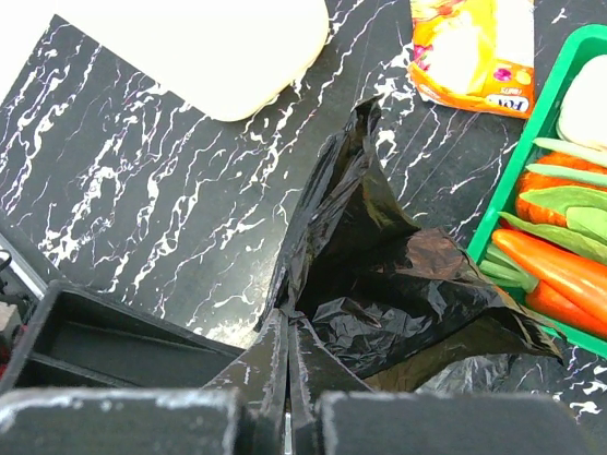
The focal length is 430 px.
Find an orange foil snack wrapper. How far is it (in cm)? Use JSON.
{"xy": [471, 64], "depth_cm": 39.5}
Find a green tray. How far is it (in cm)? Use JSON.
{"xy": [592, 40], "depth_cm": 34.8}
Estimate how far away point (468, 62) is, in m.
0.395
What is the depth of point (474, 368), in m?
0.413
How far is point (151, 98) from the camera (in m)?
0.559
